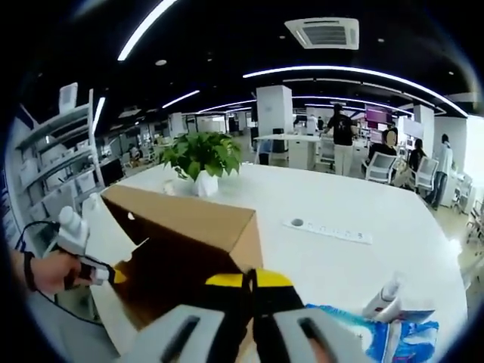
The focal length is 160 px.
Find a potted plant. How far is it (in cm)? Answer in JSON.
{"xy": [199, 155], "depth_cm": 61.7}
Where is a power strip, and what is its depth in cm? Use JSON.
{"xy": [308, 226], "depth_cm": 47.4}
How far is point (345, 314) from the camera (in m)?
0.173
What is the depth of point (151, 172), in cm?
134.3
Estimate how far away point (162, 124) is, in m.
5.449
